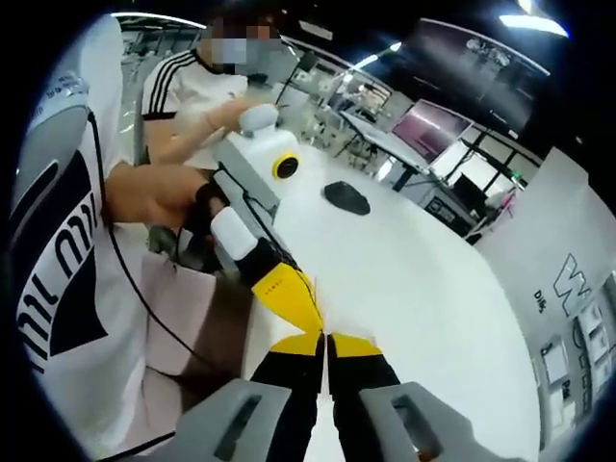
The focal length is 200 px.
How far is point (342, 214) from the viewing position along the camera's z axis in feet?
1.20

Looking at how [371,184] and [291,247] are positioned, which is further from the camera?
[371,184]

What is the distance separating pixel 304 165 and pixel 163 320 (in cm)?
42.1

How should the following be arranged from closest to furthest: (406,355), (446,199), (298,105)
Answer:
(406,355) < (446,199) < (298,105)

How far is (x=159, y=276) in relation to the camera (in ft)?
0.84

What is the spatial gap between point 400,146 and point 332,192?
429mm

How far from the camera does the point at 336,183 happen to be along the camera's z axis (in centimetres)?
38.3

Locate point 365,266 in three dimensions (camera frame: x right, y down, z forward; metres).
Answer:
(0.065, 0.039, 0.294)

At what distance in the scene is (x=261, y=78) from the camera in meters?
3.57

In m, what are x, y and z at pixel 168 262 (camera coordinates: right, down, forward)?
(-0.270, 0.040, 0.285)

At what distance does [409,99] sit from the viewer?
412.4 cm

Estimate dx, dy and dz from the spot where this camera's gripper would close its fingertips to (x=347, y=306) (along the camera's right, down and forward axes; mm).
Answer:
(20, 22, 97)

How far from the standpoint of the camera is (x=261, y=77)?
3.56 meters

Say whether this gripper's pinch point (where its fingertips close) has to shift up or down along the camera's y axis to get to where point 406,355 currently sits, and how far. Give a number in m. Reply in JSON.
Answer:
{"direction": "down", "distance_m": 0.090}

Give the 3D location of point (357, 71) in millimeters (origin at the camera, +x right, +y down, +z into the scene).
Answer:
(917, -4237, 3742)

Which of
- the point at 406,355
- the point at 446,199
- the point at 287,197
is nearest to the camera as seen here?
the point at 406,355

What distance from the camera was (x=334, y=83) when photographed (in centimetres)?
399.5

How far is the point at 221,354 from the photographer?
0.23 metres

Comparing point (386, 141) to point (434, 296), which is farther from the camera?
point (386, 141)

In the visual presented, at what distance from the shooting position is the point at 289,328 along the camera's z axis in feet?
0.57

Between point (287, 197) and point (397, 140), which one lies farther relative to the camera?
point (397, 140)

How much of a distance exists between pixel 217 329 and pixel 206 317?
26 millimetres

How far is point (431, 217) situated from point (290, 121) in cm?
337.6

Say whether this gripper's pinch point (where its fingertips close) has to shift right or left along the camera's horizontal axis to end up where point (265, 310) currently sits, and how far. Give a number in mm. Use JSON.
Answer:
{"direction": "left", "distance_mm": 63}

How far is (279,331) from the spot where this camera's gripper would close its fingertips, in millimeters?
69

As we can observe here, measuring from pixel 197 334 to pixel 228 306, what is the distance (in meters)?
0.07

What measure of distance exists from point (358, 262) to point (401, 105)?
5.79 metres
